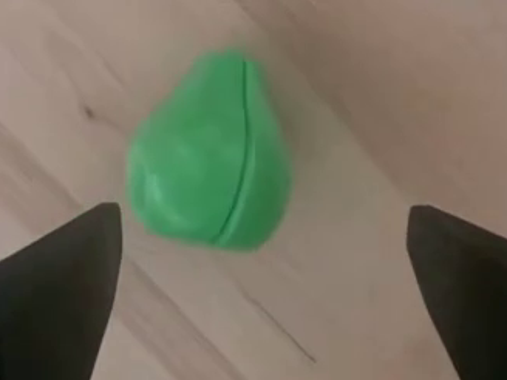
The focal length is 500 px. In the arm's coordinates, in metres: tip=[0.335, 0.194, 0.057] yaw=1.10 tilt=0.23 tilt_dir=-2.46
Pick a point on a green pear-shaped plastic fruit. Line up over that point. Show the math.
Green pear-shaped plastic fruit: pixel (209, 172)
Where the gripper would land: (291, 174)
Gap right in the picture ≈ -0.021 m
Gap up in the picture ≈ 0.002 m
Picture right, in the arm's axes = (cos(yaw), sin(yaw)) = (cos(1.10), sin(1.10)) = (0.454, 0.891)
Picture up, in the arm's axes = (-sin(yaw), cos(yaw)) = (-0.891, 0.454)
Move = gap right · picture right + gap up · picture up = -0.021 · (0.454, 0.891) + 0.002 · (-0.891, 0.454) = (-0.011, -0.018) m
New position = tip + move = (0.335, 0.194) + (-0.011, -0.018) = (0.324, 0.176) m
Distance to move = √((-0.011)² + (-0.018)²) = 0.021 m
Lined up before the move (within 0.02 m)? 0.021 ≥ 0.02, so no
